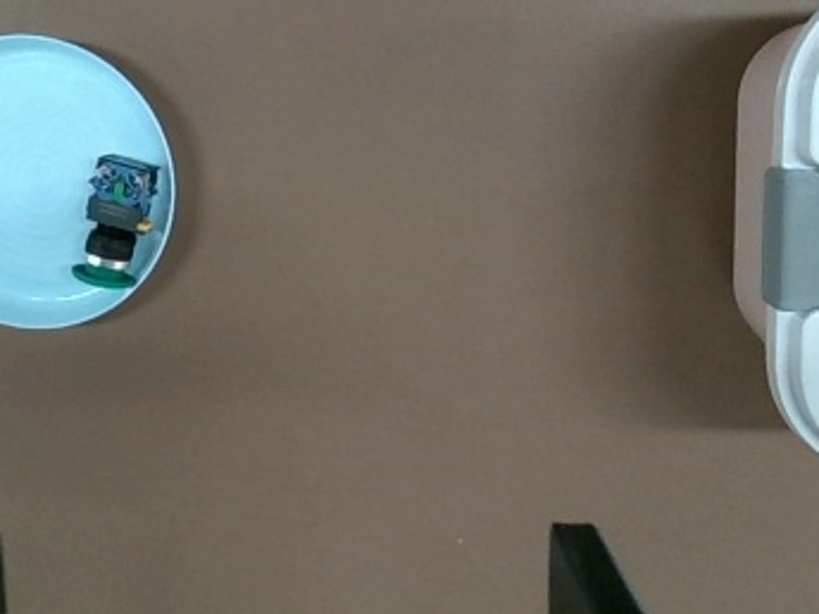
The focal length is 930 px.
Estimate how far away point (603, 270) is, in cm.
57.2
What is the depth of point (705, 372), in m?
0.58
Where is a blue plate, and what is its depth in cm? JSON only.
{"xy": [3, 132], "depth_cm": 58.6}
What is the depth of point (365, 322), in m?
0.59
